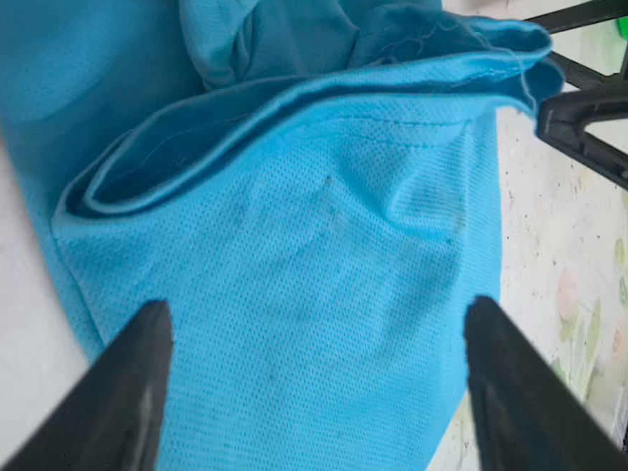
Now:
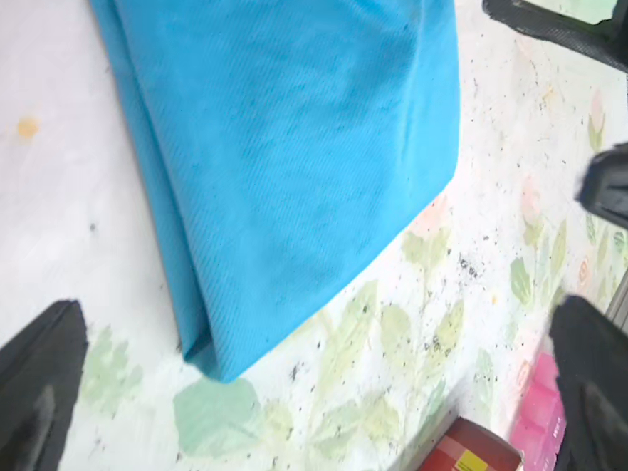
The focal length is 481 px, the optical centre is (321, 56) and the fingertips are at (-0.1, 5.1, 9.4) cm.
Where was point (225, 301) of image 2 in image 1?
out of view
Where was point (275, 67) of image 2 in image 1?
[296, 330]
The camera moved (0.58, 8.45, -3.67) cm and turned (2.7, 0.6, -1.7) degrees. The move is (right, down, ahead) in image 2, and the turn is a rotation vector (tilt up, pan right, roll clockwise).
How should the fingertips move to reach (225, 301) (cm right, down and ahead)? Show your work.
Match in image 1: out of view, so can't triangulate
Depth by eye ≈ 16.5 cm
Right of the camera ≈ -3.3 cm
Down from the camera ≈ 7.9 cm
From the fingertips = (right, down, depth) - fingertips = (-3.3, 7.9, 16.5) - (-0.1, 5.1, 9.4) = (-3.2, 2.8, 7.1) cm
If I closed now, would that point be between the fingertips? no
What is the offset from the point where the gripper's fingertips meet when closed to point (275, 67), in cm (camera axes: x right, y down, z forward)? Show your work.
Match in image 1: (296, 330)
Lens distortion: small
With the camera's turn undone = (296, 330) rotated by (-2.7, -0.6, 1.7) degrees = (281, 360)
Shift in y = 360 - 67 = 293 px
Pixels from centre = 360 - 56 = 304 px
Depth = (focal length · move down - pixels from centre · move ahead) / shift = (481 · 8.45 - 304 · (-3.67)) / 293 = (4064.45 - (-1115.68)) / 293 = 5180.13 / 293 = 17.7 cm
Right of the camera = (x - centre x) · depth / focal length = (275 - 321) · 17.7 / 481 = -1.7 cm
Down from the camera = (y - centre y) · depth / focal length = (67 - 56) · 17.7 / 481 = 0.4 cm
From the fingertips = (right, down, depth) - fingertips = (-1.7, 0.4, 17.7) - (-0.1, 5.1, 9.4) = (-1.6, -4.7, 8.3) cm
If I closed now, would that point be between the fingertips? no
